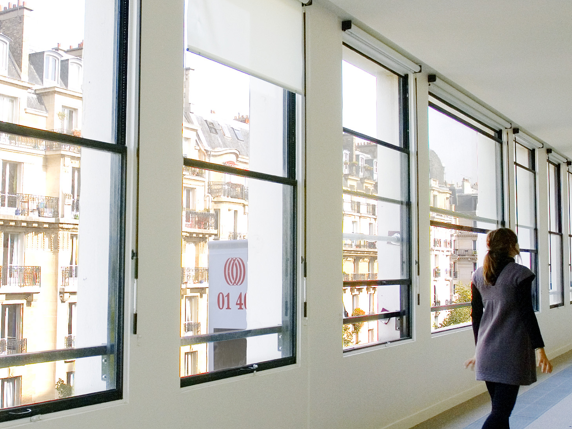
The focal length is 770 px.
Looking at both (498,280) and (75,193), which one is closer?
(75,193)

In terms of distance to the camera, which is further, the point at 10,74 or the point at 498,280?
the point at 498,280

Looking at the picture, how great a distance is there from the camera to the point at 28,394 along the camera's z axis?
3.05 meters

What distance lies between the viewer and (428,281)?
23.9ft

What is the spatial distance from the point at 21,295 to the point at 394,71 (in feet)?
15.2

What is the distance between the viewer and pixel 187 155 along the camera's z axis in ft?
13.3

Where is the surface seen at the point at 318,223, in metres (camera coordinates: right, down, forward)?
(0.21, 0.06, 5.22)

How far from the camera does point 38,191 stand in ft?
10.3

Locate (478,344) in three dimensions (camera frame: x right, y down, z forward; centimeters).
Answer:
(111, 76, 472)

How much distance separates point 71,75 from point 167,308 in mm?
1222

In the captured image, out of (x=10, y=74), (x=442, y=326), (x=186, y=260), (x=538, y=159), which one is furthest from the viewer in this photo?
(x=538, y=159)

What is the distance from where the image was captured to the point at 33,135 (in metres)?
3.07

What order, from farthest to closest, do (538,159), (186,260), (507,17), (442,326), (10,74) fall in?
(538,159), (442,326), (507,17), (186,260), (10,74)

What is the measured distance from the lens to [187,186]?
4059 millimetres

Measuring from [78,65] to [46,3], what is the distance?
30 centimetres

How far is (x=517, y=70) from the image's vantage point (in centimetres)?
718

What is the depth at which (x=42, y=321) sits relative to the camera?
3.15 m

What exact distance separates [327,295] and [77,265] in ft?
7.70

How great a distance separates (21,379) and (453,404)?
540cm

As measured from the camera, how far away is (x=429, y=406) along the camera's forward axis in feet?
23.2

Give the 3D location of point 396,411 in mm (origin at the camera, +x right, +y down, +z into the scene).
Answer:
(872, 1575, 6396)

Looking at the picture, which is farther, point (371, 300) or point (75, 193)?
point (371, 300)

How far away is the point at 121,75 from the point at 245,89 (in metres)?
1.22
